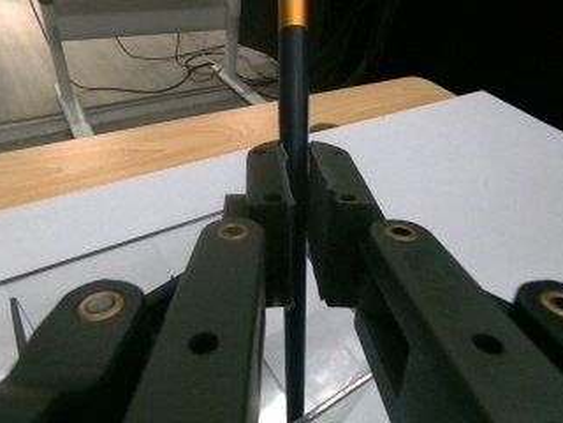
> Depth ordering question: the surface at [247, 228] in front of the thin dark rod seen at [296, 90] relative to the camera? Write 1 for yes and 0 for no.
1
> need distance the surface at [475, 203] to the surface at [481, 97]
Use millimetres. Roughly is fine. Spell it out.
Two hundred thirty-two millimetres
